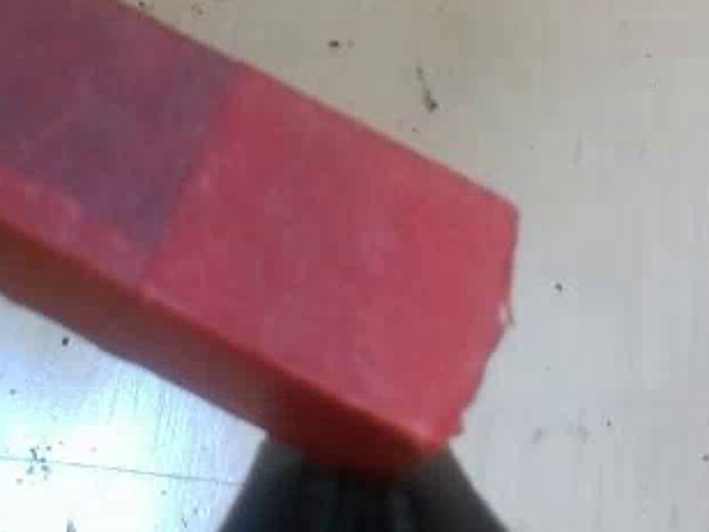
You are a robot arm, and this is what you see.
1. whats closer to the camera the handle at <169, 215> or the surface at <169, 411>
handle at <169, 215>
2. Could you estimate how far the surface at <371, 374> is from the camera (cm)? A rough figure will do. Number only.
9
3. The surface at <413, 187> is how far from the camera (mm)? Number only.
97
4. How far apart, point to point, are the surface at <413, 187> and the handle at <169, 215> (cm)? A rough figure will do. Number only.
2
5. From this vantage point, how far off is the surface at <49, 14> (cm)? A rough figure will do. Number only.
9
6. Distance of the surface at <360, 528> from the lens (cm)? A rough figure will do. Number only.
10
